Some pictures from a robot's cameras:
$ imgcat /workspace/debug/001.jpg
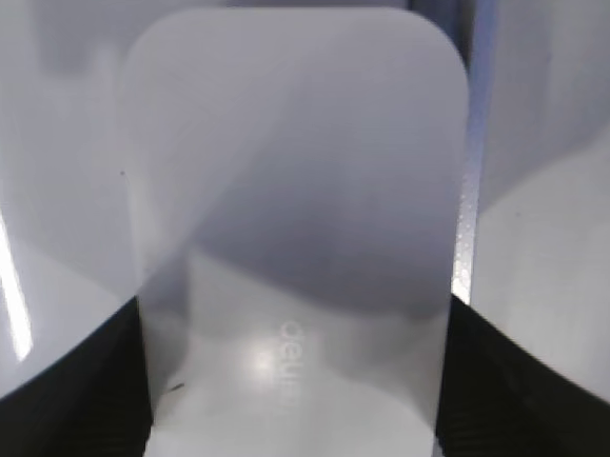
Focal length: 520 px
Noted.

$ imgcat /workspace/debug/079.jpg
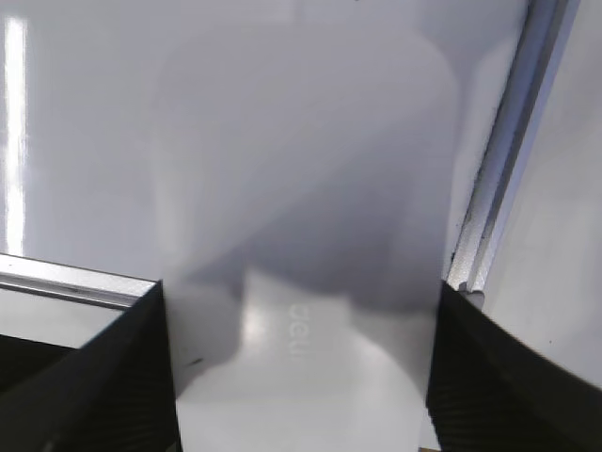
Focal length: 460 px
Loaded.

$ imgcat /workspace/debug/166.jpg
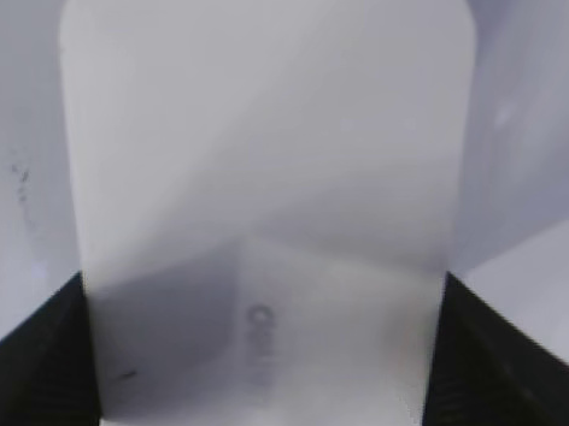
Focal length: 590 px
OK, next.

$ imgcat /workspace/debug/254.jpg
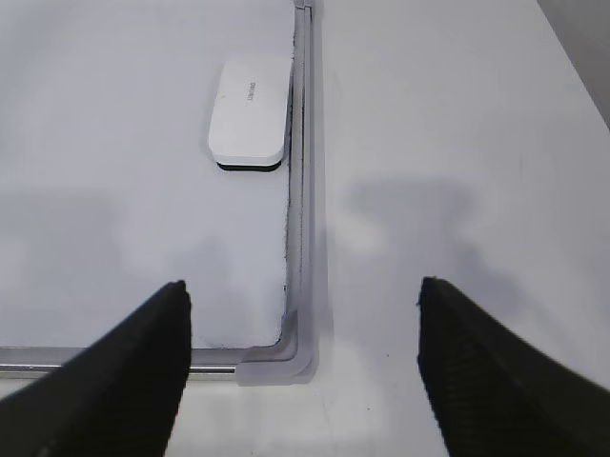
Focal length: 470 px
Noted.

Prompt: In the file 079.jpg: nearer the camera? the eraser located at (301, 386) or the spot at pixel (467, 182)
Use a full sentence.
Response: For the eraser located at (301, 386) versus the spot at pixel (467, 182), closer to the camera is the eraser located at (301, 386).

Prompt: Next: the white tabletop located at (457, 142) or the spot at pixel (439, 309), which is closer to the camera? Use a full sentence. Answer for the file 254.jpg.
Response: Out of the white tabletop located at (457, 142) and the spot at pixel (439, 309), closest to the camera is the spot at pixel (439, 309).

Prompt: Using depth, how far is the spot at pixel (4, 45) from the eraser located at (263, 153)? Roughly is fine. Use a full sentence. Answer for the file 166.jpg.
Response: Between the spot at pixel (4, 45) and the eraser located at (263, 153), the distance is 7 cm.

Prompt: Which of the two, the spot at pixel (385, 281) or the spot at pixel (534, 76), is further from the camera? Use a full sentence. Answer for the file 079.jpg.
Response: As for the spot at pixel (385, 281) and the spot at pixel (534, 76), the farther away is the spot at pixel (534, 76).

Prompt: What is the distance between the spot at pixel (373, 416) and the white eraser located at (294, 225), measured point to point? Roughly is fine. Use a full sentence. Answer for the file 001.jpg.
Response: The vector from the spot at pixel (373, 416) to the white eraser located at (294, 225) has a length of 5 cm.

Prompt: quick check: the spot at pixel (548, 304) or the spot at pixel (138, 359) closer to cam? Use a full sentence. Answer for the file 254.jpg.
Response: Of the spot at pixel (138, 359) and the spot at pixel (548, 304), the one nearer the lens is the spot at pixel (138, 359).

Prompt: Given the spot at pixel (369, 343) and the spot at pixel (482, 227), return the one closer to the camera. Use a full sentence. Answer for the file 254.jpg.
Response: Comparing how far the spot at pixel (369, 343) and the spot at pixel (482, 227) are from the camera, the nearer is the spot at pixel (369, 343).

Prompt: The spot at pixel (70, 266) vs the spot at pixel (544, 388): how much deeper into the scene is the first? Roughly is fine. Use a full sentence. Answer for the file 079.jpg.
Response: How much farther the spot at pixel (70, 266) is than the spot at pixel (544, 388) from the camera: 17 cm.

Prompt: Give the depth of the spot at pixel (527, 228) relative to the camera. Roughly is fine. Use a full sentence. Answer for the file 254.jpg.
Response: The distance between the lens and the spot at pixel (527, 228) is 36 cm.

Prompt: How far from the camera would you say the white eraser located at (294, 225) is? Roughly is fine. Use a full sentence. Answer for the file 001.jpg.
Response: Judging by eye, the white eraser located at (294, 225) is 9 cm from the camera.

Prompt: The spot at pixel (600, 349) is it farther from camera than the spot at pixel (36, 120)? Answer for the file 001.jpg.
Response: Yes.

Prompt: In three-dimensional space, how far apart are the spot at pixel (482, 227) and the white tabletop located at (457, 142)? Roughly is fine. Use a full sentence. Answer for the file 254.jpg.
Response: The Euclidean distance from the spot at pixel (482, 227) to the white tabletop located at (457, 142) measures 9 cm.

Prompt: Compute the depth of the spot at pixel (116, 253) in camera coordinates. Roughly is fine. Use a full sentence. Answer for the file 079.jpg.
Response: The z-distance from the camera to the spot at pixel (116, 253) is 24 cm.

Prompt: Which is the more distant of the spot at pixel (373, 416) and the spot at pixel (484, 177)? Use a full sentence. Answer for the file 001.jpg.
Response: Comparing the spot at pixel (373, 416) with the spot at pixel (484, 177), the object at greater depth is the spot at pixel (484, 177).

